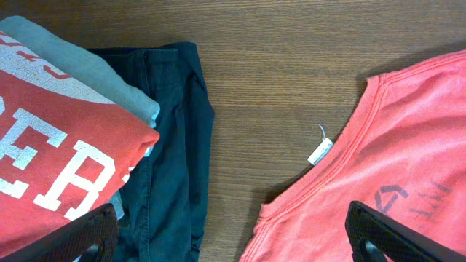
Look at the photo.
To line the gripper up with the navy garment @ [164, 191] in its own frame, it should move 6.8 cm to the left and 8.3 cm down.
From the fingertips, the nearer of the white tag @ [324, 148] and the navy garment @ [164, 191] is the navy garment.
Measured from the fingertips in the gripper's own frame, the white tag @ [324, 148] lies 10.1 cm to the right, 5.9 cm down and 15.7 cm forward.
